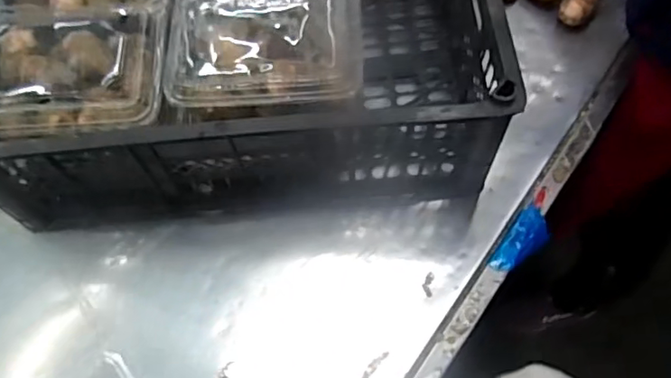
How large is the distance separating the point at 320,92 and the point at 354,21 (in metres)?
0.079

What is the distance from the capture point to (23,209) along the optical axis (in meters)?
0.568

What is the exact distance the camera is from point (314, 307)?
1.847 feet

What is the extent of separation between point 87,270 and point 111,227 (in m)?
0.051

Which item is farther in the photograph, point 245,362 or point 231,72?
point 245,362

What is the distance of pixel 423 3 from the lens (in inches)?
27.24

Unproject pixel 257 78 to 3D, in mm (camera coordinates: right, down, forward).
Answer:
(-66, -95, 490)

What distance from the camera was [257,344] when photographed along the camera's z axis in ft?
1.796

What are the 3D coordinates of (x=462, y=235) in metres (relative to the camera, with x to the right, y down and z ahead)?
(0.131, 0.048, 0.587)

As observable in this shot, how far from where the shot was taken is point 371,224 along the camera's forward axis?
593 mm

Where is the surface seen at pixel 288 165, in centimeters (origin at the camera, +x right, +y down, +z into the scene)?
(-4.5, -2.3, 55.0)

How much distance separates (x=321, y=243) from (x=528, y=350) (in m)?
0.817

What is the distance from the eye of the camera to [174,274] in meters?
0.577

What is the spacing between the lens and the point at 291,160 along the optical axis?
539mm

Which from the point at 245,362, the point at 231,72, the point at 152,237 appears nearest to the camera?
the point at 231,72

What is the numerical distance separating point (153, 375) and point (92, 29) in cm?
31.7

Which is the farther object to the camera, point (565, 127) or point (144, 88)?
point (565, 127)

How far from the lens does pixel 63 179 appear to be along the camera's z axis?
523mm

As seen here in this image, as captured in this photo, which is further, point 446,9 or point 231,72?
point 446,9

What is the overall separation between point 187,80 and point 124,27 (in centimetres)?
7.7

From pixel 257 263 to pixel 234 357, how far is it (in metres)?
0.094

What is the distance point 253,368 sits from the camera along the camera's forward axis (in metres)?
0.538

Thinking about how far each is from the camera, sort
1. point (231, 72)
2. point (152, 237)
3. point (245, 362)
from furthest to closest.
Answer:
point (152, 237) → point (245, 362) → point (231, 72)
